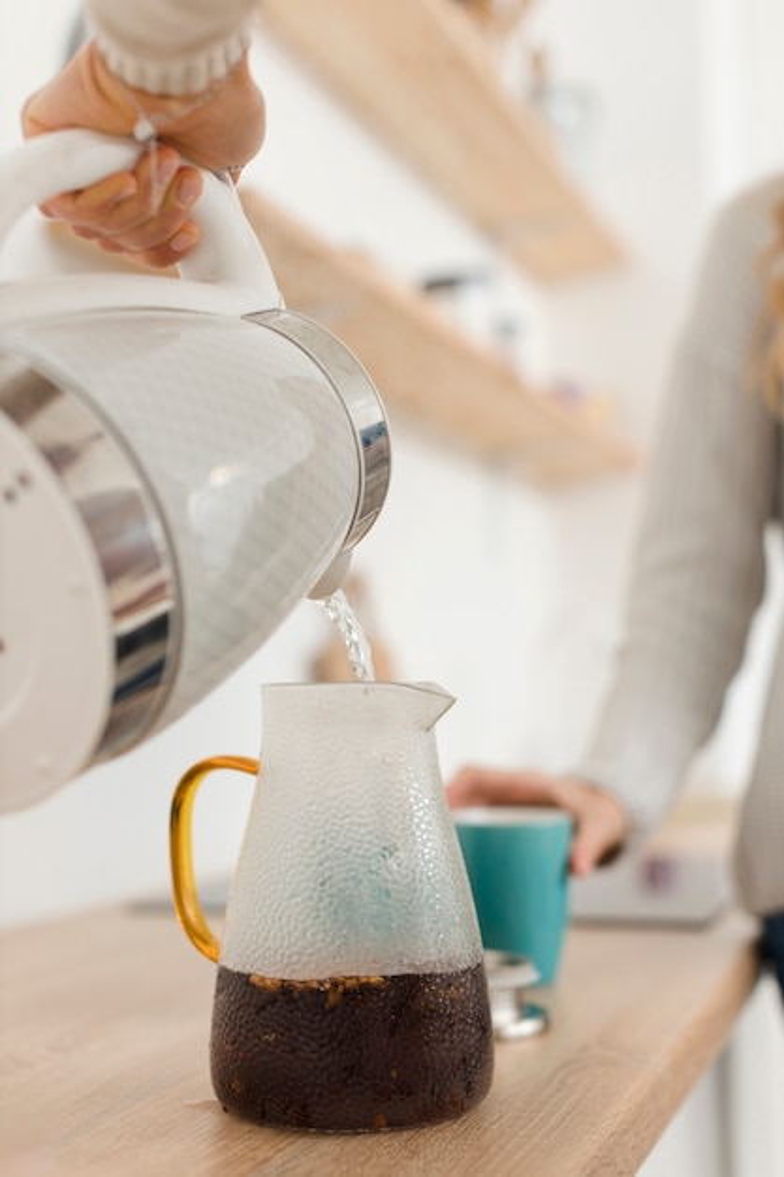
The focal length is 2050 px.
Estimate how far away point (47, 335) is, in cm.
77.9
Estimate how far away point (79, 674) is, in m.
0.761
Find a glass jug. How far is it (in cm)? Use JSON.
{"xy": [344, 920], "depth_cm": 92.0}
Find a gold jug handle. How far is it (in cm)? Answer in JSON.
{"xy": [187, 848], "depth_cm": 98.2}
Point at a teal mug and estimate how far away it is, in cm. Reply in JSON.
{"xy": [519, 878], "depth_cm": 122.0}
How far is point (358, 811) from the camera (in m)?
0.933
